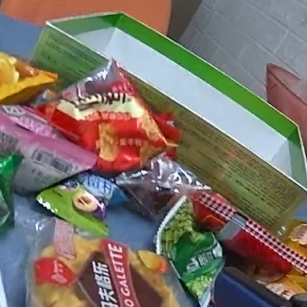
Question: What distance separates the surface at [305, 186] from the camera? Give it in cm. Return JSON.
Answer: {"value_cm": 35.8}

Question: Which of the surface at [301, 85] and the surface at [17, 113] is at the greater distance from the camera? Return JSON.
Answer: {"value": "surface at [301, 85]"}

Question: Okay, the surface at [198, 89] versus the surface at [143, 234]: which one's closer to the camera? Return JSON.
Answer: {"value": "surface at [143, 234]"}

